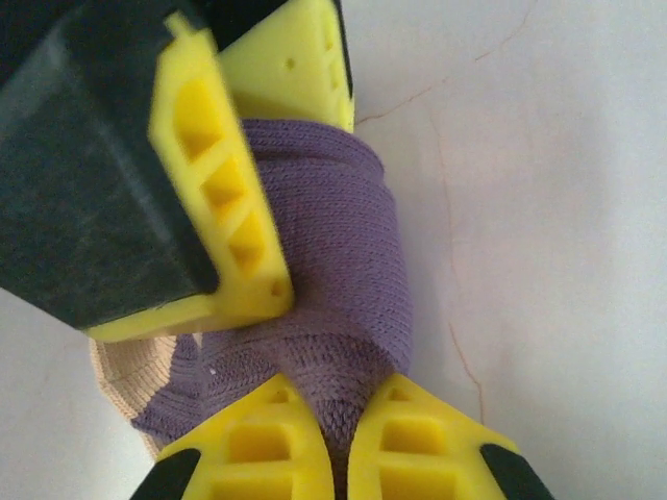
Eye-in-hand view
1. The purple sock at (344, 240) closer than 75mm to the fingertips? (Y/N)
Y.
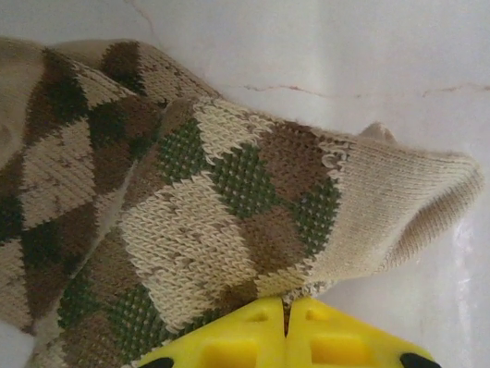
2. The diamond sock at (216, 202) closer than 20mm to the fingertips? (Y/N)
N.
